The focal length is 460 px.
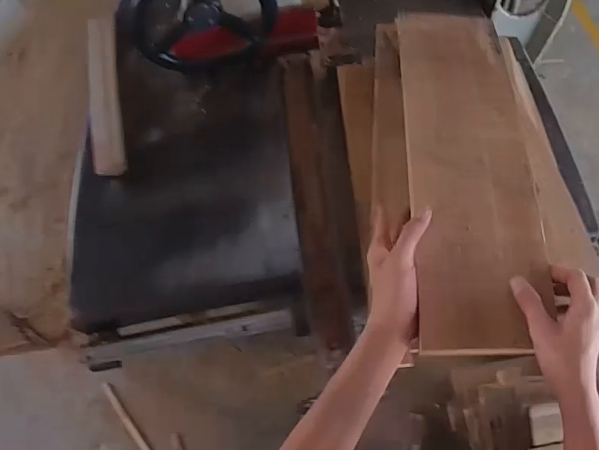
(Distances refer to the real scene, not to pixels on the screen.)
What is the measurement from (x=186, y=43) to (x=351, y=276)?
624mm

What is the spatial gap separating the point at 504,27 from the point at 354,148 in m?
0.527

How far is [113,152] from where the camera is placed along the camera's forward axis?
78.8 cm

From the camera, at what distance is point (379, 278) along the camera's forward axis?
0.450 m

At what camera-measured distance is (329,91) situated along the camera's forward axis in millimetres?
782

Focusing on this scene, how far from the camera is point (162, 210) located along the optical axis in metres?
0.782

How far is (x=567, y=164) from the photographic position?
0.685m

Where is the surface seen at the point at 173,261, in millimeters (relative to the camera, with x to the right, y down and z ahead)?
(-209, 53, 741)

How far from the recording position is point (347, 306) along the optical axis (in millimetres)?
620

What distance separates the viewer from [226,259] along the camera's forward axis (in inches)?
27.88

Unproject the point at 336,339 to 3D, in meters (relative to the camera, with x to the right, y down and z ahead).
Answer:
(0.049, 0.154, 0.608)

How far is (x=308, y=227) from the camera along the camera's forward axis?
65.7 centimetres

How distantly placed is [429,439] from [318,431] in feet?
3.335

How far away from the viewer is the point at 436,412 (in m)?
1.270

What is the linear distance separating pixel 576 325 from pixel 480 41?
0.446 meters

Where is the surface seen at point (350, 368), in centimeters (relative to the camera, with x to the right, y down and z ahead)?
(4.6, 13.3, 41.1)

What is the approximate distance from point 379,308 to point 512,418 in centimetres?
60.8
